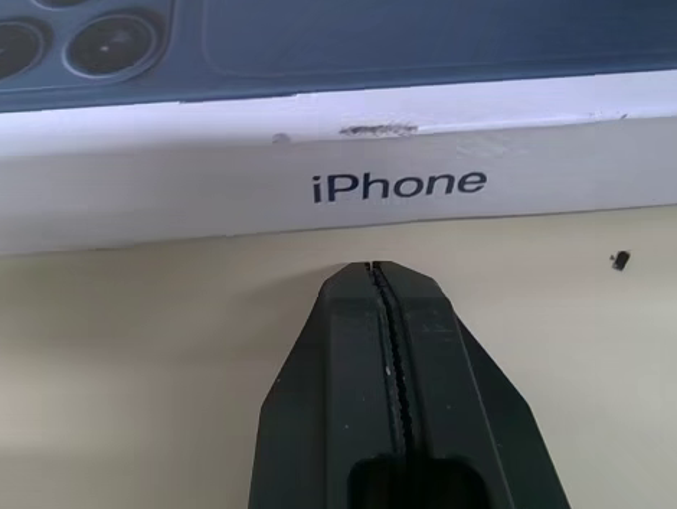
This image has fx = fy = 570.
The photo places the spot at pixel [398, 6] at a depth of 3.8 inches.
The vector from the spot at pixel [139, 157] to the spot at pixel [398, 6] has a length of 2.0 inches.
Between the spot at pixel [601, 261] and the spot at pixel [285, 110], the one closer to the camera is the spot at pixel [285, 110].
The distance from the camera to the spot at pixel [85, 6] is 3.7 inches.
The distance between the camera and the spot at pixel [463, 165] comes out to 3.6 inches.
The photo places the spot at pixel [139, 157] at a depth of 3.3 inches.
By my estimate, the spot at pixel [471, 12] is 3.8 inches from the camera.
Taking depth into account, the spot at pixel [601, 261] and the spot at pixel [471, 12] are 2.0 inches apart.
